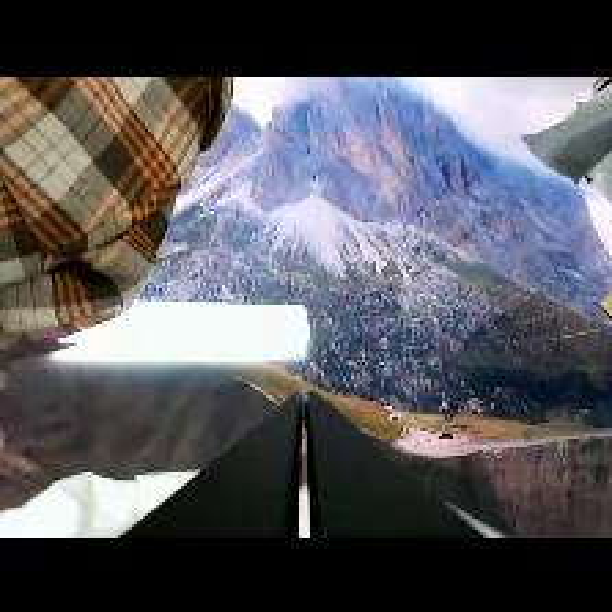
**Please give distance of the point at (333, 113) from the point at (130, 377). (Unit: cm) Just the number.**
44.3

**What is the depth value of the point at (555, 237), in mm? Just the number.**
984

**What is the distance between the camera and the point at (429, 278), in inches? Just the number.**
33.3

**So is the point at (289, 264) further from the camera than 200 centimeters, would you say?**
No.

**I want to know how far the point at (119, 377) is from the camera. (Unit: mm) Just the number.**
599

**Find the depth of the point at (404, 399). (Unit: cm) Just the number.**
76.7

